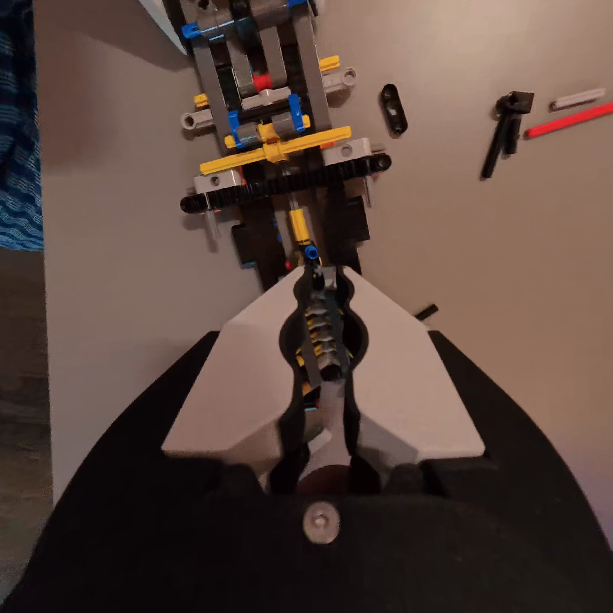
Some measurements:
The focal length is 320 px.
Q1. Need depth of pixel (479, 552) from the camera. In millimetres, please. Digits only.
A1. 46

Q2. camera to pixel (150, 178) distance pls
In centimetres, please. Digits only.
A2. 17.7

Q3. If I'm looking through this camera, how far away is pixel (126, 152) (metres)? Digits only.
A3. 0.173

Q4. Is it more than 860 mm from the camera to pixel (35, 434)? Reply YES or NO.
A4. YES

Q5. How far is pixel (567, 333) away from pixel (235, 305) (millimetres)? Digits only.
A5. 204

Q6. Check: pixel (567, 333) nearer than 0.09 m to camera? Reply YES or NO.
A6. NO

